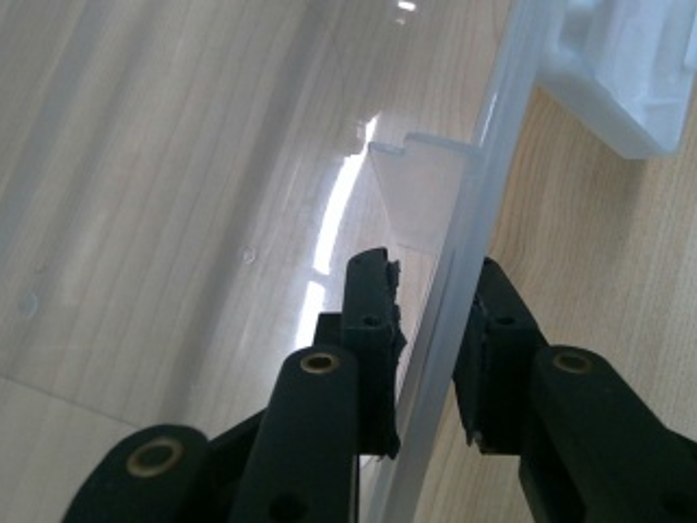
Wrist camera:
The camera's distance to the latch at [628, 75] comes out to 9.0 centimeters.
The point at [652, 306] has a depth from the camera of 15.8 centimeters.
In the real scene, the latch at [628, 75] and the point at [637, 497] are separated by 7.9 centimeters, point to point.
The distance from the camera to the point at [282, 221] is 18.1 centimeters.
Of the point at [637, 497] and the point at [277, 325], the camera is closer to the point at [637, 497].
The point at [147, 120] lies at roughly 19.5 centimeters from the camera.
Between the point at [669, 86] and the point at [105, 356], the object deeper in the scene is the point at [105, 356].
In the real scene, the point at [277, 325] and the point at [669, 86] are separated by 13.7 centimeters, point to point.
